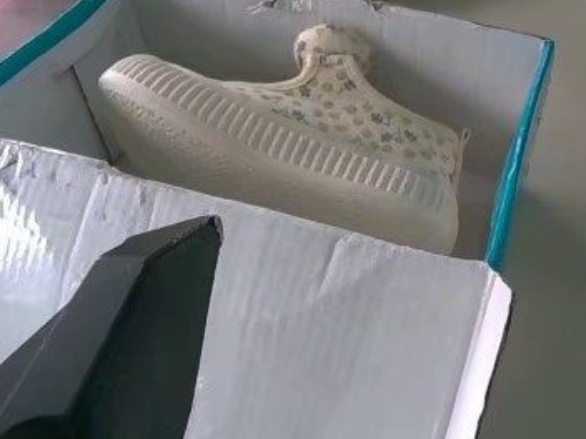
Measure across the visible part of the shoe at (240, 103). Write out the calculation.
Physical size: about 15.1 cm
Opposite edges: (110, 69), (460, 160)
Apparent size = sqrt((460 - 110)^2 + (160 - 69)^2) = 362 px
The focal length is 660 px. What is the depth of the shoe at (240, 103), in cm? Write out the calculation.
Distance from the camera = focal length * physical size / apparent size = 660 * 15.1 / 362 = 27.5 cm
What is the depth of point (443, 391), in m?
0.18
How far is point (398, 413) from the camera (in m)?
0.18
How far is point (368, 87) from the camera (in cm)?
28.6
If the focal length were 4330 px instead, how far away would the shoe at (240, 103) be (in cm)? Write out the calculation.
Distance from the camera = focal length * physical size / apparent size = 4330 * 15.1 / 362 = 180.6 cm
